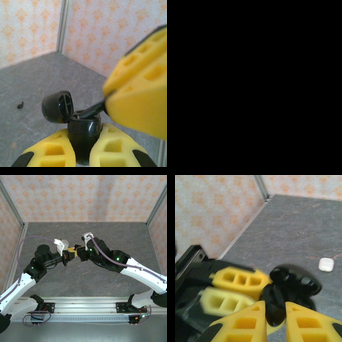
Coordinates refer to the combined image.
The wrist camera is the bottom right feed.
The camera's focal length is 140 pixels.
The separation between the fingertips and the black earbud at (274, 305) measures 0.3 cm.
